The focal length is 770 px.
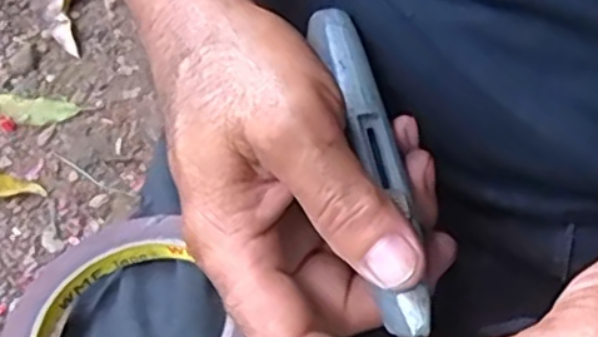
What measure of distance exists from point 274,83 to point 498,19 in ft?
0.28

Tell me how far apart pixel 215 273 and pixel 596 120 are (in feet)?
0.47

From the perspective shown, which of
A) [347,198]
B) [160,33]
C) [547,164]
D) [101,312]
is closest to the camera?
[347,198]

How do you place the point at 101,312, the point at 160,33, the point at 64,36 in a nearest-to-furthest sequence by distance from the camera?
the point at 160,33
the point at 101,312
the point at 64,36

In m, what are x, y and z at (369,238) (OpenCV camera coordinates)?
(0.021, 0.020, 0.223)

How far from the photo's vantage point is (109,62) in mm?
870

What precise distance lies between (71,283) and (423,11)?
17.5 centimetres

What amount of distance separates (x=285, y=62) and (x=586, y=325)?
112 millimetres

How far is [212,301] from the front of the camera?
0.30 metres

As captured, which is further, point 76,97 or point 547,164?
point 76,97

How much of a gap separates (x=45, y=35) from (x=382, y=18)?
0.68 metres

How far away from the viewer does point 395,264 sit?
22.2 centimetres

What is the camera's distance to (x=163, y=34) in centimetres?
25.5

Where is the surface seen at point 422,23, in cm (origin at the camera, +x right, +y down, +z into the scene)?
(4.3, -5.1, 27.0)

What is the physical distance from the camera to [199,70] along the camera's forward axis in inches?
9.35

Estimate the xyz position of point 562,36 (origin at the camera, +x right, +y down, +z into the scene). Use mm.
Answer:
(88, -44, 256)

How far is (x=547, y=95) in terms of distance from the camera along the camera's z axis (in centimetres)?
26.9

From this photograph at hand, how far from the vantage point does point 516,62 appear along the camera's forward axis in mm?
264

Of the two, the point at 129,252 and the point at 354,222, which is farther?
the point at 129,252

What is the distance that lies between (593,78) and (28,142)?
26.58 inches

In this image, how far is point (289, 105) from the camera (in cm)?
21.9

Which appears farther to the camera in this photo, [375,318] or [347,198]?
[375,318]

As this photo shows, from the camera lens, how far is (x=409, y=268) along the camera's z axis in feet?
0.72
